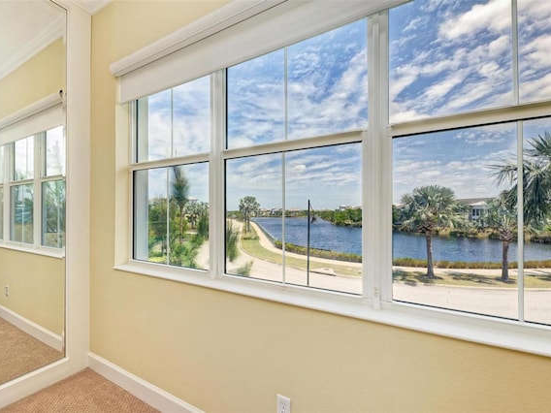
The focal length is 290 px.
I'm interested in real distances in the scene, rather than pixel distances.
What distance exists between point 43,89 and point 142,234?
1.29 m

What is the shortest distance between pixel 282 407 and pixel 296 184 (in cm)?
107

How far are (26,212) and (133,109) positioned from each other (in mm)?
1107

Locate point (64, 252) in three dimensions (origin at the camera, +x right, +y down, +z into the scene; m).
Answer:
(-1.59, 0.35, 2.16)

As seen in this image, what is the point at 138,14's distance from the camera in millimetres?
1970

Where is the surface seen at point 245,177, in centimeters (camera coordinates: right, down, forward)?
(-17, -16, 165)

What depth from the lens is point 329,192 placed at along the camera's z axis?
1.38 meters

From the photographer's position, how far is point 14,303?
211cm

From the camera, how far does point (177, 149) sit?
76.7 inches

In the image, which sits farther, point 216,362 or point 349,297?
point 216,362

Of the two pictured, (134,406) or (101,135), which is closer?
(134,406)

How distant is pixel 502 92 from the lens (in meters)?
1.02

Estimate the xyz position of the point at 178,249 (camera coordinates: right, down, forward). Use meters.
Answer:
(-0.66, 0.29, 1.94)

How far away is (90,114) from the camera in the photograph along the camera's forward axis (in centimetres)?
226

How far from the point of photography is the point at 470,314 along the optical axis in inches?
42.1

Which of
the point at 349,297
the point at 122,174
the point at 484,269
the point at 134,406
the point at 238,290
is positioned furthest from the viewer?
the point at 122,174

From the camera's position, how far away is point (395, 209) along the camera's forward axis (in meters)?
1.22

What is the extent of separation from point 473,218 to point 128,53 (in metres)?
2.31

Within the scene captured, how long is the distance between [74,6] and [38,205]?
5.04 ft

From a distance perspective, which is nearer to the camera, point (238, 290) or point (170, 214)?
point (238, 290)

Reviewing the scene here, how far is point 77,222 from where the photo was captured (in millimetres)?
2196

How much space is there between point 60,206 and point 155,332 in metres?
1.22

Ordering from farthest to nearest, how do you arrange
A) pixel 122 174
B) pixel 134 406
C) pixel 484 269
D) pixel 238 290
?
pixel 122 174
pixel 134 406
pixel 238 290
pixel 484 269
